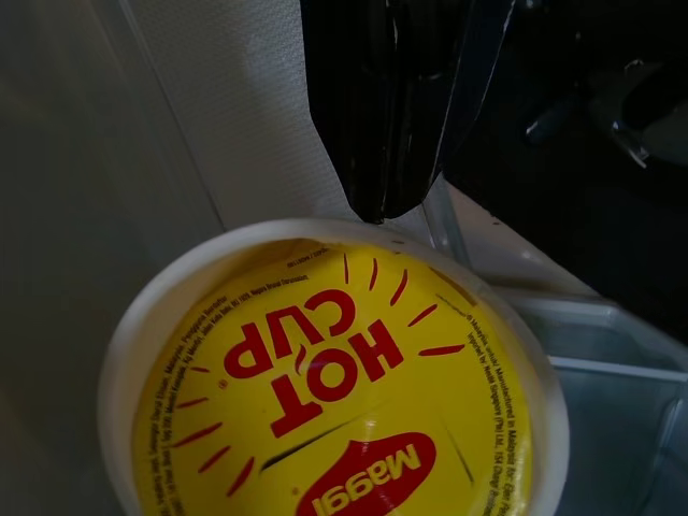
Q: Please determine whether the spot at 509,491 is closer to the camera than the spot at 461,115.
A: no
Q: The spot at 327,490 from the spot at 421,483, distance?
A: 2.3 cm
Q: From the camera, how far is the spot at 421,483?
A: 10.4 cm
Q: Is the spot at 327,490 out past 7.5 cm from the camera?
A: yes
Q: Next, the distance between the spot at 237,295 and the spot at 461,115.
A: 6.4 cm
